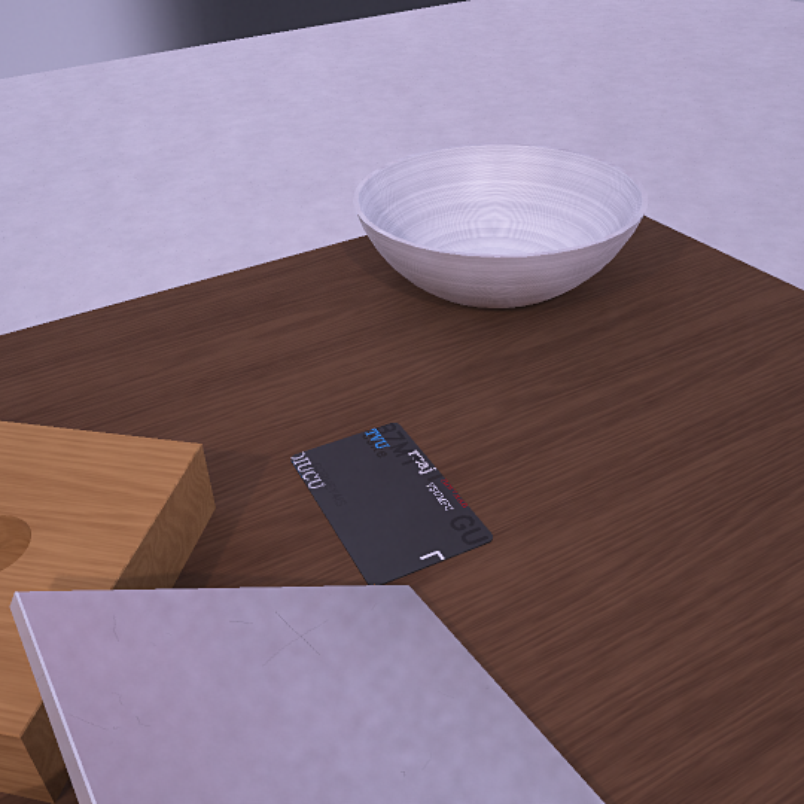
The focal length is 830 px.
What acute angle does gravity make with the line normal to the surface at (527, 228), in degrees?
About 39°.
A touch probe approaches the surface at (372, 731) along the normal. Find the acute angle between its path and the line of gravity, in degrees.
About 32°.
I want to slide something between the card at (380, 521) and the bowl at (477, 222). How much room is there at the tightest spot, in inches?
About 3 inches.
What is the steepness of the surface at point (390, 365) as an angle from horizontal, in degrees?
About 0°.
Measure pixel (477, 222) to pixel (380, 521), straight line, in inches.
About 10 inches.
